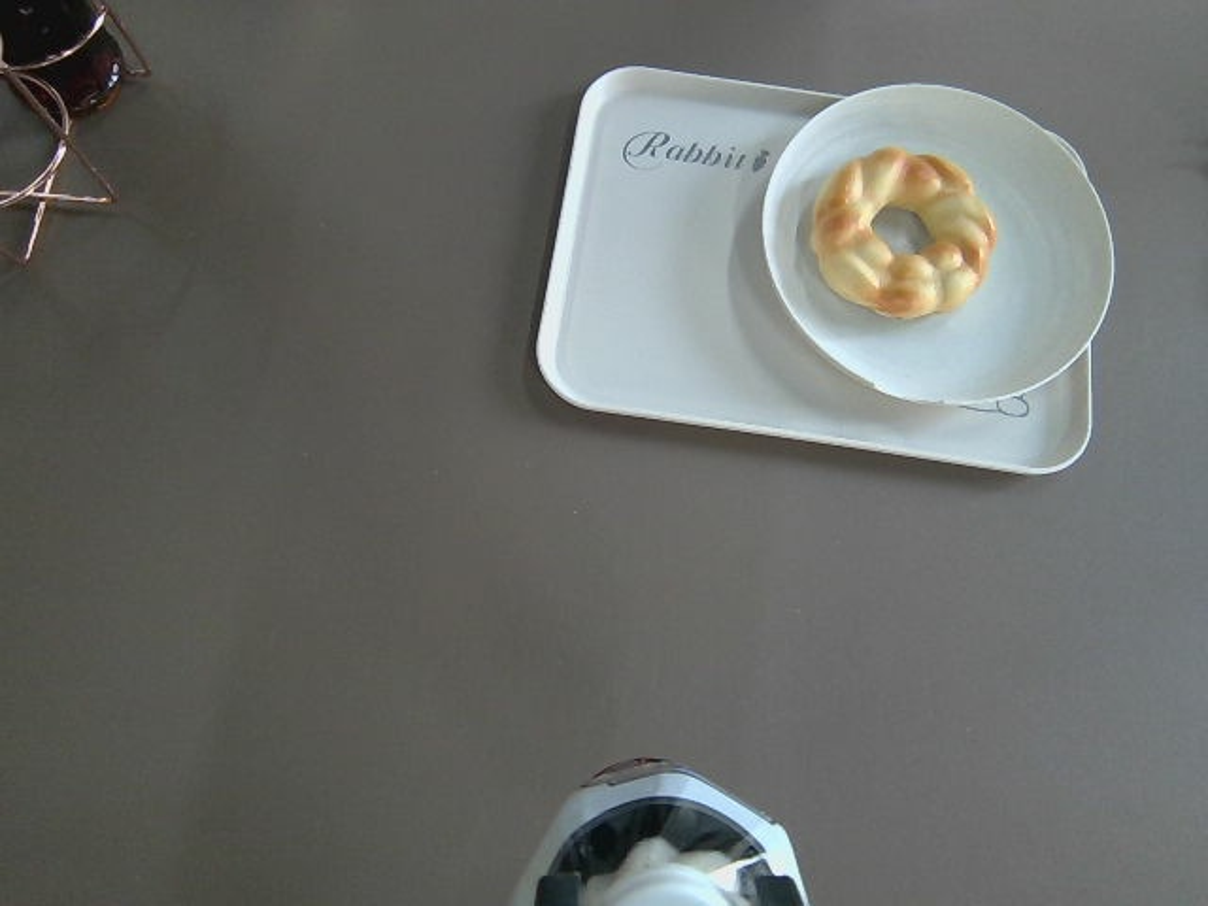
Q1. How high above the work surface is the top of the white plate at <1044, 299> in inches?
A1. The top of the white plate at <1044, 299> is 1 inch above the work surface.

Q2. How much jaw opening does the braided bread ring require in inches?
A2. Width-wise, the braided bread ring comes in at 4 inches.

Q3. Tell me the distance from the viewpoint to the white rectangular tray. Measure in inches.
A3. The white rectangular tray is at a depth of 20 inches.

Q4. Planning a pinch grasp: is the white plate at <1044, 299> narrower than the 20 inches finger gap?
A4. yep

